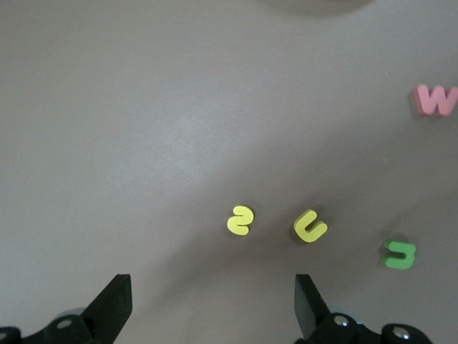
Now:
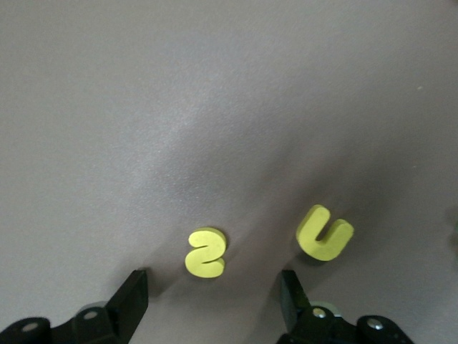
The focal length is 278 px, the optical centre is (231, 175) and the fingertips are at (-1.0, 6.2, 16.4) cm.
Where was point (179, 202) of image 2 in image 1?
[232, 186]
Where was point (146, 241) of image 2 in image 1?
[207, 205]
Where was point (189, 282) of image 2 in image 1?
[224, 236]
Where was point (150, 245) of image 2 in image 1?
[208, 207]
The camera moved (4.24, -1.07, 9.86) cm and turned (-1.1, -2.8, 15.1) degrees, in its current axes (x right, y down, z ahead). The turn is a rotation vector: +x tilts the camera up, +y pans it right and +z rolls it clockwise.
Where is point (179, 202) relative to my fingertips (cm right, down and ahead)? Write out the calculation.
In image 1: (232, 186)
Lens distortion: small
Without the rotation = (232, 186) rotated by (1.1, 2.8, -15.1) degrees = (248, 178)
Disparity in x = 248 - 179 = 69 px
Pixels from centre = 248 - 231 = 17 px
Depth = (focal length * move right - pixels from centre * move ahead) / disparity = (278 * 4.24 - 17 * 9.86) / 69 = (1178.72 - 167.62) / 69 = 1011.1 / 69 = 14.7 cm
Right of the camera = (x - centre x) * depth / focal length = (179 - 231) * 14.7 / 278 = -2.7 cm
Down from the camera = (y - centre y) * depth / focal length = (202 - 175) * 14.7 / 278 = 1.4 cm
From the fingertips = (right, down, depth) - fingertips = (-2.7, 1.4, 14.7) - (-1.0, 6.2, 16.4) = (-1.7, -4.8, -1.7) cm
Between the fingers? no
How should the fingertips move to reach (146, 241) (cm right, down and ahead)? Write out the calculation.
In image 1: (207, 205)
Lens distortion: small
Without the rotation = (207, 205) rotated by (1.1, 2.8, -15.1) degrees = (228, 203)
Disparity in x = 228 - 146 = 82 px
Pixels from centre = 228 - 231 = -3 px
Depth = (focal length * move right - pixels from centre * move ahead) / disparity = (278 * 4.24 - (-3) * 9.86) / 82 = (1178.72 - (-29.58)) / 82 = 1208.3 / 82 = 14.7 cm
Right of the camera = (x - centre x) * depth / focal length = (146 - 231) * 14.7 / 278 = -4.5 cm
Down from the camera = (y - centre y) * depth / focal length = (241 - 175) * 14.7 / 278 = 3.5 cm
From the fingertips = (right, down, depth) - fingertips = (-4.5, 3.5, 14.7) - (-1.0, 6.2, 16.4) = (-3.5, -2.7, -1.7) cm
Between the fingers? no
